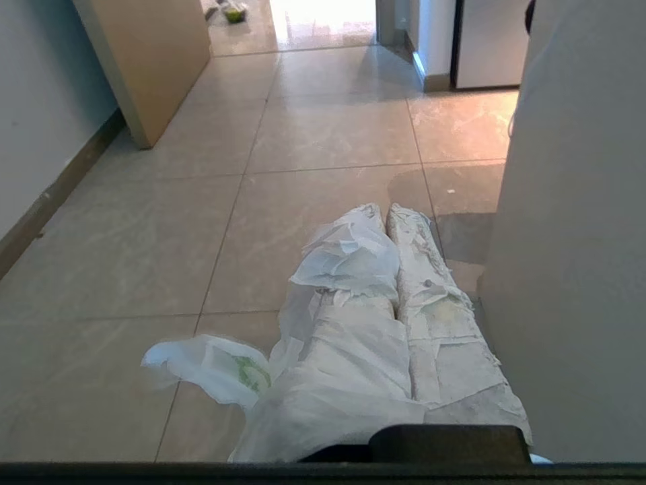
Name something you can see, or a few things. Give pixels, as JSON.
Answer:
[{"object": "bag", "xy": [216, 368]}]

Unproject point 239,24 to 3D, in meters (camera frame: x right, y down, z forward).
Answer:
(-0.546, -1.435, 2.904)

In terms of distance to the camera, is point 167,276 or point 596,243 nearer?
point 596,243

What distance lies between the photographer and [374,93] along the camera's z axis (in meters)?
1.908

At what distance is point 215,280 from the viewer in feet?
3.745

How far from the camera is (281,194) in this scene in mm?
1401

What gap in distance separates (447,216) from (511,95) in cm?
84.3

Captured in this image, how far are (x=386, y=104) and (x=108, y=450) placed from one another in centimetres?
153.6

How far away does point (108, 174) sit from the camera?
1602mm

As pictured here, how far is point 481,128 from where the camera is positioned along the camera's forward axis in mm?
1586

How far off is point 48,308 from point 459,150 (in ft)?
4.311

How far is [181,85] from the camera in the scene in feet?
6.583

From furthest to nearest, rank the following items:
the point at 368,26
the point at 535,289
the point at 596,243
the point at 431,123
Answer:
the point at 368,26 > the point at 431,123 > the point at 535,289 > the point at 596,243

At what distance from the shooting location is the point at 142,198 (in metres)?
1.466

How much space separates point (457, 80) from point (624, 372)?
161.1 centimetres

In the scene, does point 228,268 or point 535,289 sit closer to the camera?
point 535,289

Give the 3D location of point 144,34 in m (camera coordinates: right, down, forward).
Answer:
(-0.677, -0.790, 1.687)

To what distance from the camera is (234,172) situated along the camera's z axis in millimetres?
1528
